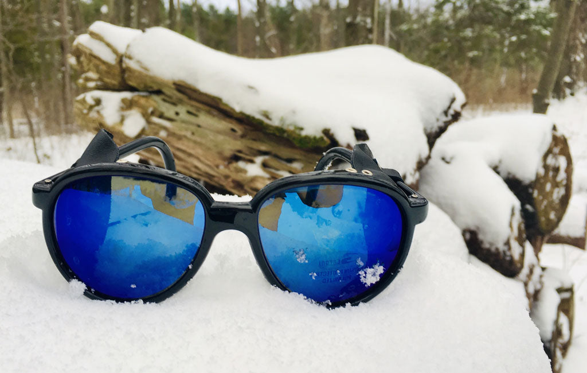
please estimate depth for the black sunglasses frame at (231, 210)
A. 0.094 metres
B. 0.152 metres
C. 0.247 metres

B. 0.152 metres

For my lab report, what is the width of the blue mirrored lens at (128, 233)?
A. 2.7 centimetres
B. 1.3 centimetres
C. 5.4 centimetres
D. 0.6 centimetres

C. 5.4 centimetres

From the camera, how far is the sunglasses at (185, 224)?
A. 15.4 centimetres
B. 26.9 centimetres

A. 15.4 centimetres

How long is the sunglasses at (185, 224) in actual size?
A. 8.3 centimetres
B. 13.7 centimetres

B. 13.7 centimetres

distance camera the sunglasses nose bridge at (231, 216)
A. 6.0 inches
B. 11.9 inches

A. 6.0 inches

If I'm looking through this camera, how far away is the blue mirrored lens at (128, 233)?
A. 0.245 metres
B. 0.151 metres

B. 0.151 metres

